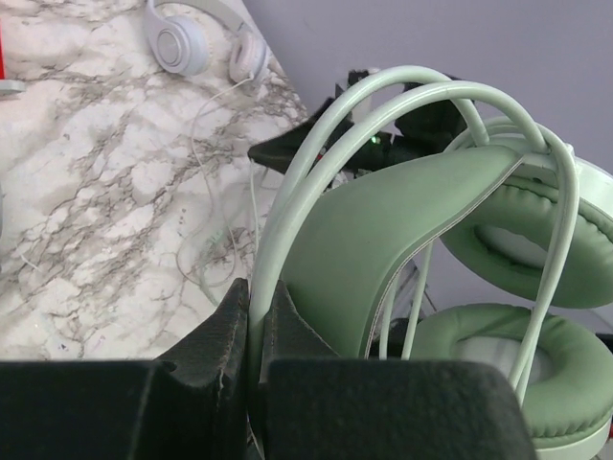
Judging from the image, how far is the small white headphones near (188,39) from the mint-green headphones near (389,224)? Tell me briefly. Straight line: 538 mm.
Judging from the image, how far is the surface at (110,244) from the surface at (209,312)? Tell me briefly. Straight line: 151 mm.
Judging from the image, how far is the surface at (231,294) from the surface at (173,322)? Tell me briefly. Straight line: 413 mm.
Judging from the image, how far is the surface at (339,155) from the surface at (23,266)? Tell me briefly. Straight line: 418 mm.
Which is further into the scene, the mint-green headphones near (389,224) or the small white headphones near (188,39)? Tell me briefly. The small white headphones.
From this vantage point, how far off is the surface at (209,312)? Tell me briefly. The depth is 537 mm.
